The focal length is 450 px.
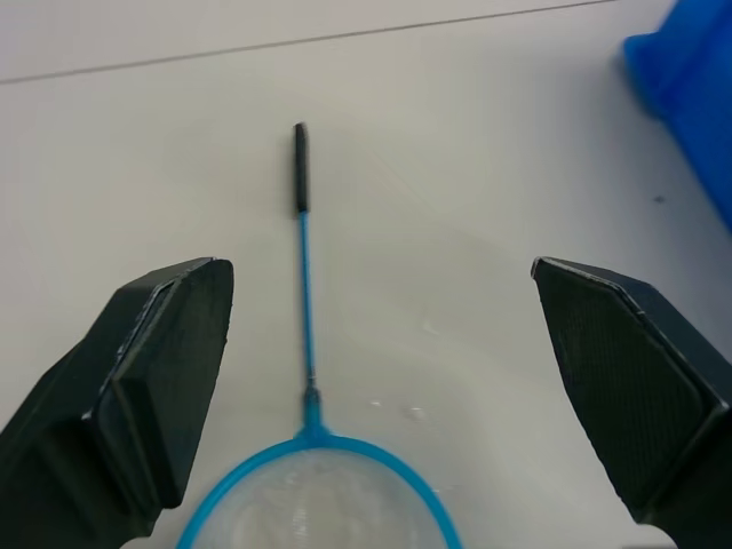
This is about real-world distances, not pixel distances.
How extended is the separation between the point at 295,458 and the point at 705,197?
180mm

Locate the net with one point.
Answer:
(320,493)

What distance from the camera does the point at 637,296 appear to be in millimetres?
70

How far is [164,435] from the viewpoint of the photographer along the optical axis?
6.4 centimetres

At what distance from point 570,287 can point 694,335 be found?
0.080 feet

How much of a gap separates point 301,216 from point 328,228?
1.1 centimetres

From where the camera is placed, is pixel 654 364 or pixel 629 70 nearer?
pixel 654 364

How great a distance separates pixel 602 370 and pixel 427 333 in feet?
0.224

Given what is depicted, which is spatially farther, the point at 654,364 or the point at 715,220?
the point at 715,220

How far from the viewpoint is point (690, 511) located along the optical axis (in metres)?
0.059

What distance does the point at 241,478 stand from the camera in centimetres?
11.9

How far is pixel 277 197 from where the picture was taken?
171mm

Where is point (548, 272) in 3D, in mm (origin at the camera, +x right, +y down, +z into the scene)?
(38, 0, 94)

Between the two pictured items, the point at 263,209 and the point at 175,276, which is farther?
the point at 263,209

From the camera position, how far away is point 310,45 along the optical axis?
21.6cm

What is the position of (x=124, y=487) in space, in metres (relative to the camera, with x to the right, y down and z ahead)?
(-0.033, 0.029, 0.060)

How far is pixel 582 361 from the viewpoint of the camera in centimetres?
8.1

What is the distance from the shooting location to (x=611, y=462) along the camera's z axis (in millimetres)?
73
